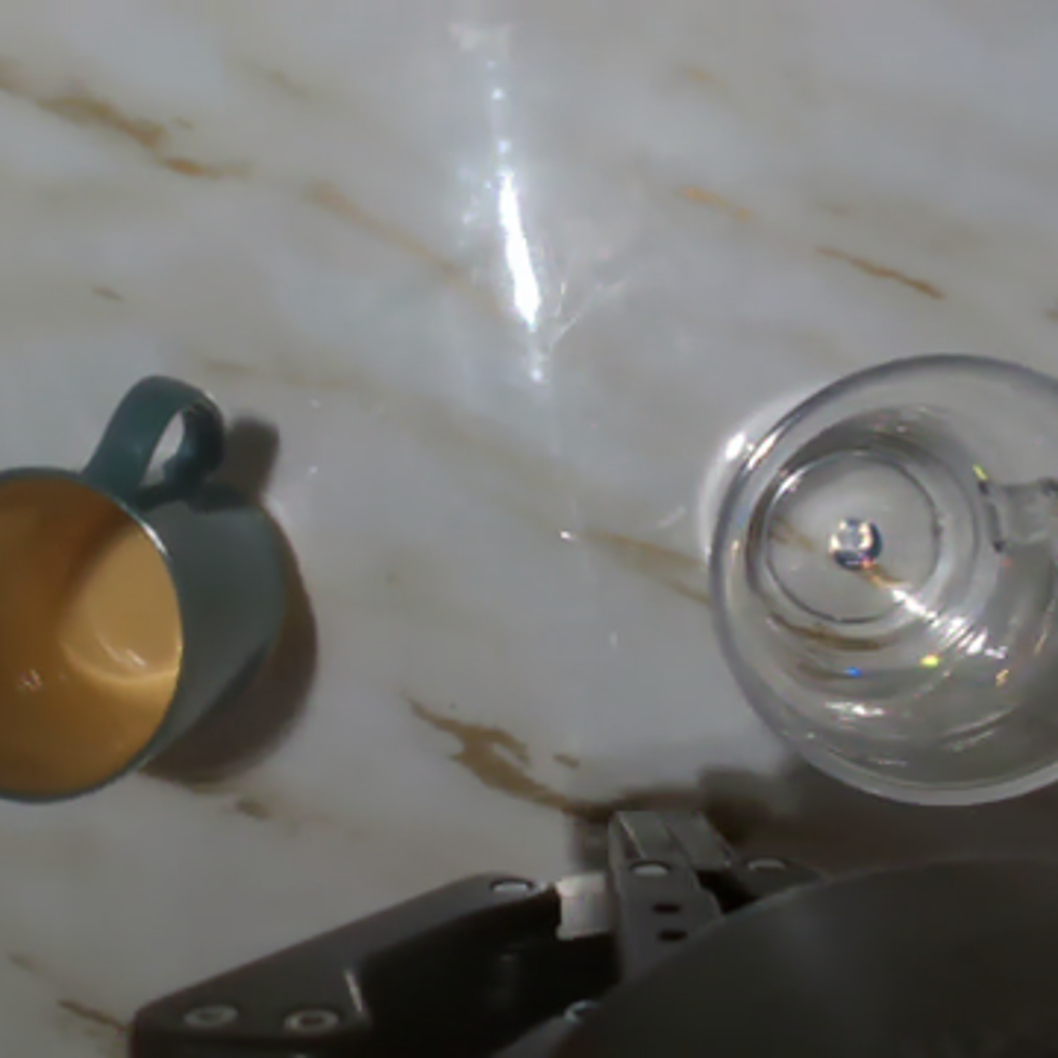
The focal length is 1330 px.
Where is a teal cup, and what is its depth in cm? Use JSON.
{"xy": [83, 586], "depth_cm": 43.2}
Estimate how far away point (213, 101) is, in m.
0.418
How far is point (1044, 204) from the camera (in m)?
0.385
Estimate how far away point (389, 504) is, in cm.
42.0
